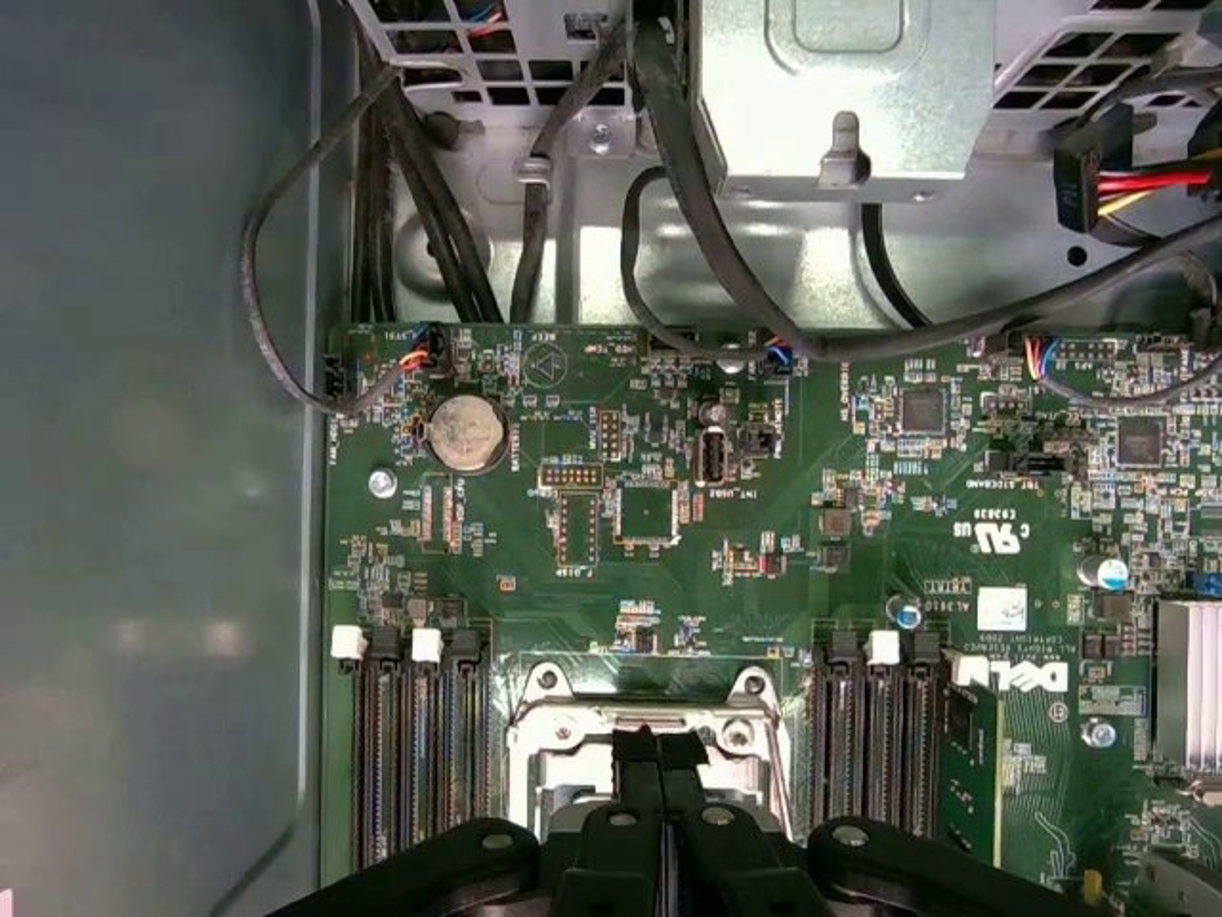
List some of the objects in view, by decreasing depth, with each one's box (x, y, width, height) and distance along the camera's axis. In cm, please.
black cable: [621, 166, 147, 195]; 21.1 cm
black cable: [388, 92, 116, 231]; 20.8 cm
black cable: [859, 203, 73, 126]; 20.6 cm
black memory slot: [353, 665, 25, 204]; 20.4 cm
black memory slot: [411, 665, 28, 177]; 20.4 cm
green motherboard: [323, 327, 899, 584]; 20.3 cm
black memory slot: [806, 663, 25, 164]; 20.2 cm
black memory slot: [825, 661, 40, 159]; 20.1 cm
black memory slot: [863, 667, 40, 158]; 19.9 cm
black memory slot: [901, 663, 38, 174]; 19.3 cm
black cable: [1039, 355, 183, 56]; 19.0 cm
black cable: [621, 170, 601, 191]; 19.0 cm
black cable: [1065, 67, 157, 65]; 18.5 cm
black cable: [510, 25, 116, 298]; 17.5 cm
black cable: [634, 21, 183, 336]; 13.3 cm

